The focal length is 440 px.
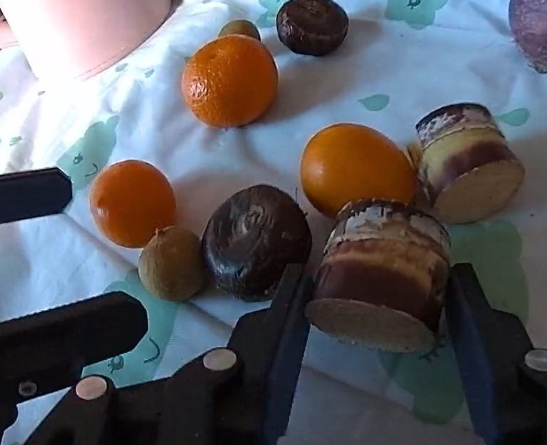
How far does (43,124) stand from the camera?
29.0 centimetres

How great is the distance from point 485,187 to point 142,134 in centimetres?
17.6

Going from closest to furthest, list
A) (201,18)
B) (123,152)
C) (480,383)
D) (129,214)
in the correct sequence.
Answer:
(480,383) → (129,214) → (123,152) → (201,18)

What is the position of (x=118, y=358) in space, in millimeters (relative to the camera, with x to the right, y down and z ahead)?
(-61, 52, 155)

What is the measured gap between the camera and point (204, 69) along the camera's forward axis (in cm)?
19.2

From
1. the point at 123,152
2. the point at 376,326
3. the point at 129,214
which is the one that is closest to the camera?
the point at 376,326

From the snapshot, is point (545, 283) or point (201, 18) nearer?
point (545, 283)

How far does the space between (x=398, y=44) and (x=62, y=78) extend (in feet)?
0.860

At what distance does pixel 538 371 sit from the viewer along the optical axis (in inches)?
2.57

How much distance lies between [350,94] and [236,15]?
13.3 cm

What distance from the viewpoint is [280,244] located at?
5.22 inches

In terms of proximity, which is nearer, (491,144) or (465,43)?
(491,144)

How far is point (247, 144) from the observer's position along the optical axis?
20.0cm

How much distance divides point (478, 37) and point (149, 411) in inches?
8.49

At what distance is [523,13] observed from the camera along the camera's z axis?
152 millimetres

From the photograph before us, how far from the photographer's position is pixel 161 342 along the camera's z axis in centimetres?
15.2

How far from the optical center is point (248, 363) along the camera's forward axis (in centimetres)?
8.3

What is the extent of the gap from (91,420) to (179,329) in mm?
85

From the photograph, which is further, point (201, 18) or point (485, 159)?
point (201, 18)

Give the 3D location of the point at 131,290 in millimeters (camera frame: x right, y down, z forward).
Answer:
(-58, 28, 171)

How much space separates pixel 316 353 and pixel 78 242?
0.130 m

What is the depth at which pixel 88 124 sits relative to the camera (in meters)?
0.257

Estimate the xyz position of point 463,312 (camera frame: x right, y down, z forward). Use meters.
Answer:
(0.041, 0.021, 0.089)
